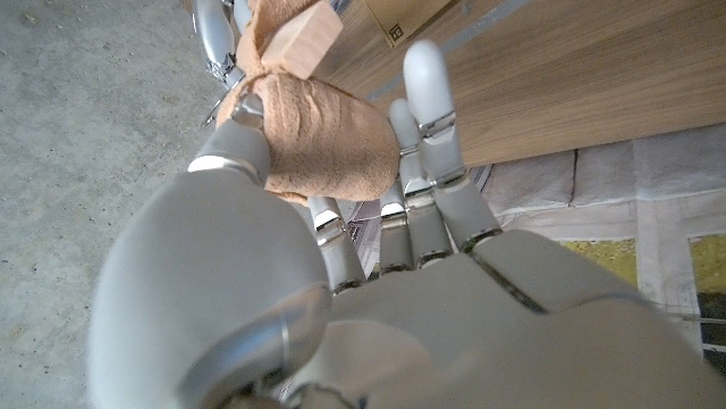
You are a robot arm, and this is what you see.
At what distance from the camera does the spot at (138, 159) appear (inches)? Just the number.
25.2

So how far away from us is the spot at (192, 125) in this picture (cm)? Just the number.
71.2

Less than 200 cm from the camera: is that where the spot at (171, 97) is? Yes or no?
Yes.

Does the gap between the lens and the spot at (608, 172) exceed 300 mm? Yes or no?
Yes.

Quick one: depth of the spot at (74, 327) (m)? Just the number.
0.566

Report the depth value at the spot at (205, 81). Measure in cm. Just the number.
73.5

